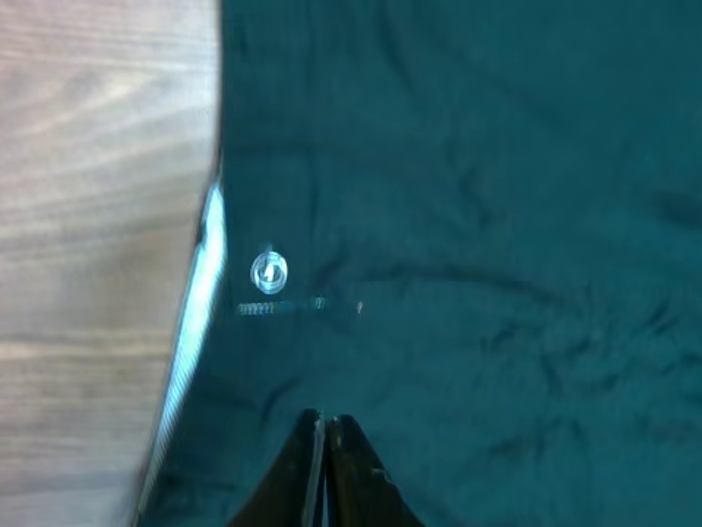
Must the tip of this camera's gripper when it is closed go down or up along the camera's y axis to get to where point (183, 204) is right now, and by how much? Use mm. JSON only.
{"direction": "up", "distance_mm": 63}

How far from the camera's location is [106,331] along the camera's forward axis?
22.3cm

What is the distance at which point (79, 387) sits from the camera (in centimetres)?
22.2

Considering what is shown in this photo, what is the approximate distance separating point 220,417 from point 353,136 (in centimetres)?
15.8

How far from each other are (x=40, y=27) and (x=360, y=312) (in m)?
0.200

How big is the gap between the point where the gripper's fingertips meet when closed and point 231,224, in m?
0.157

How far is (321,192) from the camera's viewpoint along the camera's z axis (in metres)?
0.242

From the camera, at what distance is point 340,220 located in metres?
0.245

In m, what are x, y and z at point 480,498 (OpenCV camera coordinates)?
(0.075, 0.137, 0.279)

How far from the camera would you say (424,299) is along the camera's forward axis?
0.261 m

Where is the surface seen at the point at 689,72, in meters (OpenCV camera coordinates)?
(0.201, -0.113, 0.289)

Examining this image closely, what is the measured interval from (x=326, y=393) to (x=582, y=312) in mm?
159

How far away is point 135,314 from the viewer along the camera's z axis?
22.6 cm

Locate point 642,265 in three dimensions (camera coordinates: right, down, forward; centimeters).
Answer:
(17.6, 0.1, 29.3)

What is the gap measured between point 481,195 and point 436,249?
39 millimetres

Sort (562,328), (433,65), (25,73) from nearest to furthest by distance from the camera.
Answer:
(25,73) < (433,65) < (562,328)

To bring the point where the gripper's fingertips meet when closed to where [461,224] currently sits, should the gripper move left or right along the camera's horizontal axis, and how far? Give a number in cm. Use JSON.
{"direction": "right", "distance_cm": 6.5}

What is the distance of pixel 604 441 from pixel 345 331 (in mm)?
181

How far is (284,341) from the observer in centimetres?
24.4

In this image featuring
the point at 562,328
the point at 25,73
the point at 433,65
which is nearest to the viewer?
the point at 25,73

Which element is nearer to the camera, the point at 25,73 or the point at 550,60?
the point at 25,73

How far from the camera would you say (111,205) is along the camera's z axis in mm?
219

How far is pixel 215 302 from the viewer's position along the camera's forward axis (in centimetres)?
23.4

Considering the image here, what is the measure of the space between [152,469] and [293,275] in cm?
12.0

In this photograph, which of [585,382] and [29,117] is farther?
[585,382]

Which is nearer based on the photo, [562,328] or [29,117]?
[29,117]

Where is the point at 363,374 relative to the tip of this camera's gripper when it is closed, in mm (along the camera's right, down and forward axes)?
(11, 25, 160)
